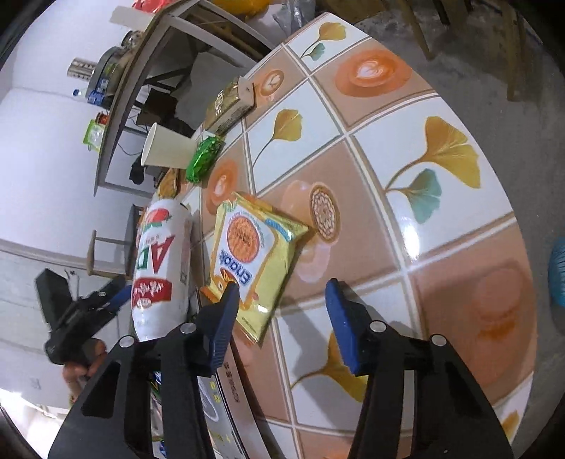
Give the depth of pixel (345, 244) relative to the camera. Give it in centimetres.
11.9 cm

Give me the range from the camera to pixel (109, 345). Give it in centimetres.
125.1 cm

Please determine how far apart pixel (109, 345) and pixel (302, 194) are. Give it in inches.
82.9 in

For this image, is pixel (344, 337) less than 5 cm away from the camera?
nope

